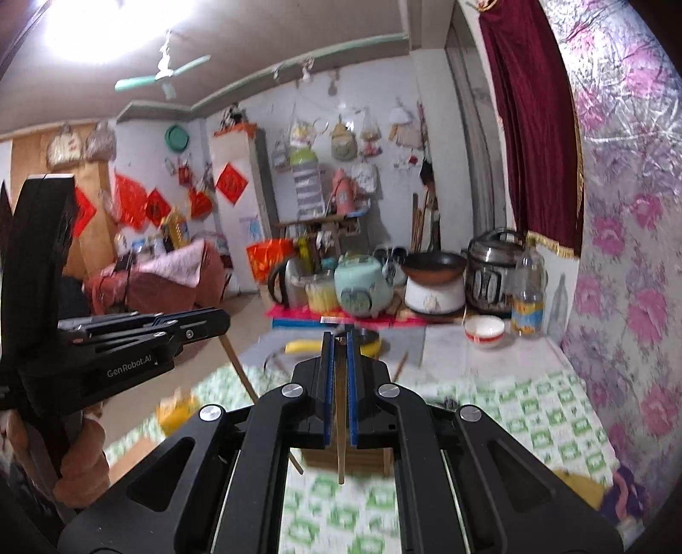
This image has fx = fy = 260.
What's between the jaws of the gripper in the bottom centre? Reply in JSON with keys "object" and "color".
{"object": "thin stick", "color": "light brown"}

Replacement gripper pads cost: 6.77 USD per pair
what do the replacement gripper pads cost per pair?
6.77 USD

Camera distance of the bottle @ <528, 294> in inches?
Looks like 24.0 inches.

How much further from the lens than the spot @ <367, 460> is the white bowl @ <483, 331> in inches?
Close to 12.6 inches.

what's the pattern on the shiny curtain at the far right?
It has a floral pattern with pink flowers on a silvery background.

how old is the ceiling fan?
Can't tell the fan's age from the photo.

